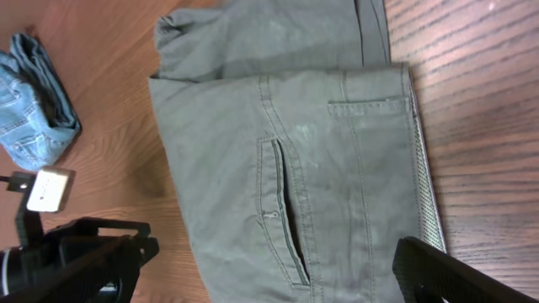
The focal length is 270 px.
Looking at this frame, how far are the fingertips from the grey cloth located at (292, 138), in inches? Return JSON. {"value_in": 5.9}
